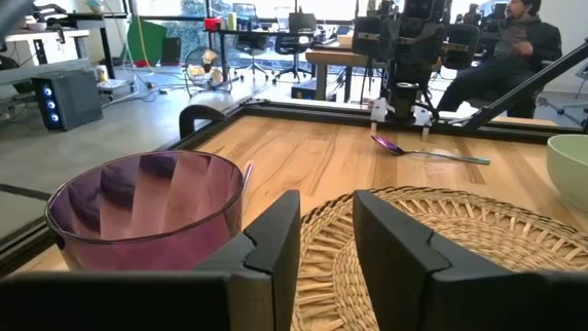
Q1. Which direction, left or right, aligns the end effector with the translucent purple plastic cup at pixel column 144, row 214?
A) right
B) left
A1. B) left

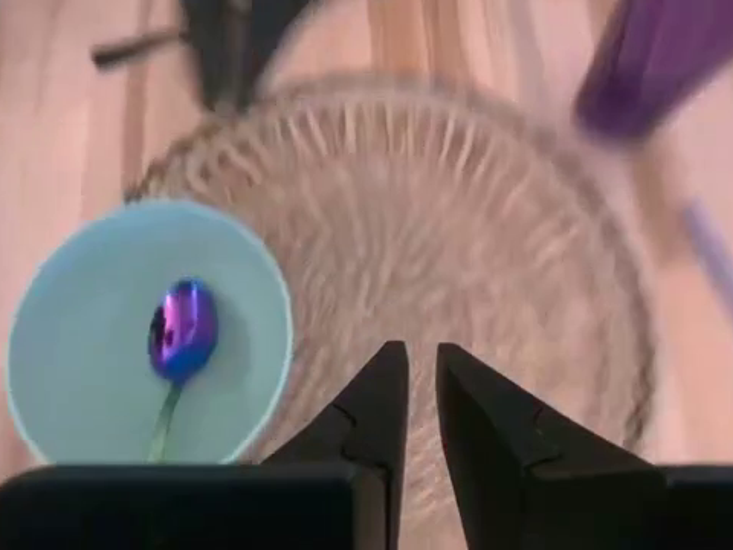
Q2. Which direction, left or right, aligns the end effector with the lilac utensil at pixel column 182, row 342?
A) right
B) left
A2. B) left

